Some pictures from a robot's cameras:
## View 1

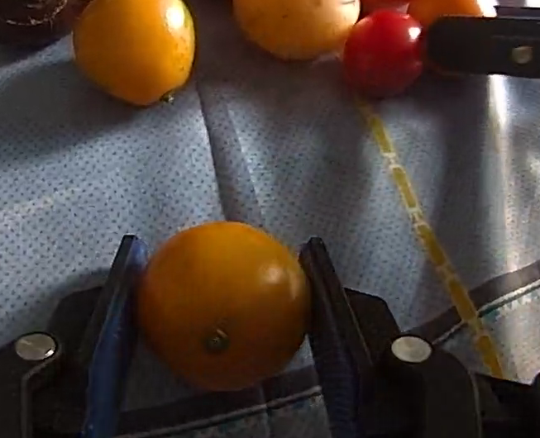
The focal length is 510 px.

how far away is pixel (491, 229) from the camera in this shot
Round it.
approx. 15 cm

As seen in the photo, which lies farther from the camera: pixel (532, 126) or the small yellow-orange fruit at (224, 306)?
pixel (532, 126)

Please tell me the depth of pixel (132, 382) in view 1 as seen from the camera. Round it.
approx. 11 cm

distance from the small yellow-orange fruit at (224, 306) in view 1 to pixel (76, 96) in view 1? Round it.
approx. 9 cm

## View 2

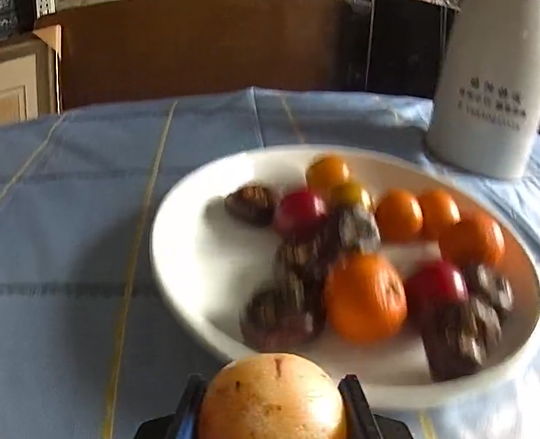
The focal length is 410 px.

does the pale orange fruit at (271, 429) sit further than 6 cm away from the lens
yes

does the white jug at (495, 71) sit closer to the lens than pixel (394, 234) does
no

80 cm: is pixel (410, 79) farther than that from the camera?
yes

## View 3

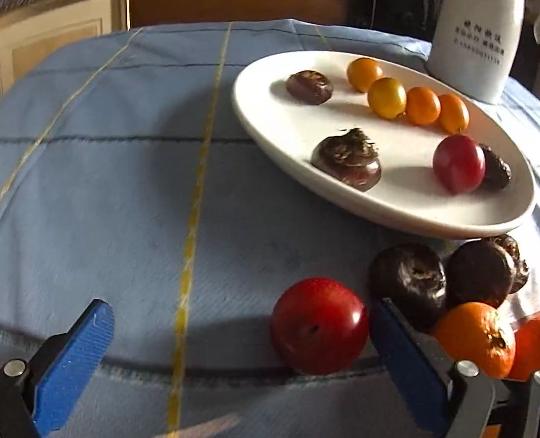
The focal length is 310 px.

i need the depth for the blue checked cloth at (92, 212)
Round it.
approx. 17 cm

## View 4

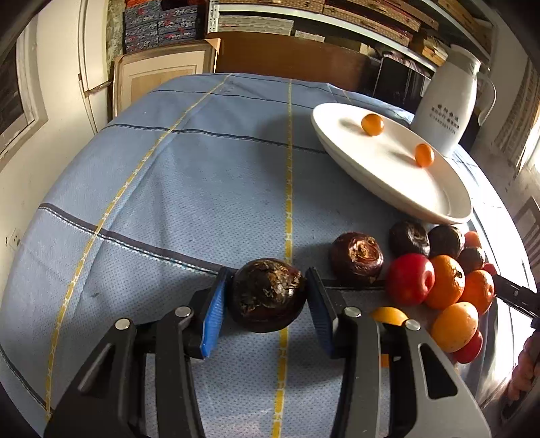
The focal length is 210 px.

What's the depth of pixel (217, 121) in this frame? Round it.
approx. 26 cm

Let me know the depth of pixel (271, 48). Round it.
approx. 81 cm

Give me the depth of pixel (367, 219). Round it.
approx. 18 cm

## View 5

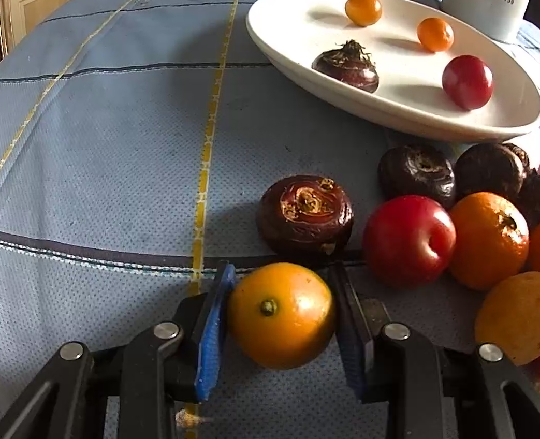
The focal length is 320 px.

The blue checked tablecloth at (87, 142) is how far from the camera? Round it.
approx. 18 cm

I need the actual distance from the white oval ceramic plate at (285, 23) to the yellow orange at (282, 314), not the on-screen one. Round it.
approx. 25 cm

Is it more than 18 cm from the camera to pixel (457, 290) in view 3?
no

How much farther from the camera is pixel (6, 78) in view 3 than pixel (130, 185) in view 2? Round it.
44 cm

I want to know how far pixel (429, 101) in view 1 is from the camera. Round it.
approx. 17 cm

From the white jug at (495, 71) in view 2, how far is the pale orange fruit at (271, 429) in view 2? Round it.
approx. 45 cm

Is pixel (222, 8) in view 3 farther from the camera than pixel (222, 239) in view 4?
yes

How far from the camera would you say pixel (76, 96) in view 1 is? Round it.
approx. 15 cm

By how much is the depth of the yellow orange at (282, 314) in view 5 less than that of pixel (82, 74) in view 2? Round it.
93 cm

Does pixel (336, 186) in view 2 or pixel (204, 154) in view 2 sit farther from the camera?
pixel (204, 154) in view 2

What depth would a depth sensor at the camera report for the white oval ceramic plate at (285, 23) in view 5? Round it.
approx. 24 cm

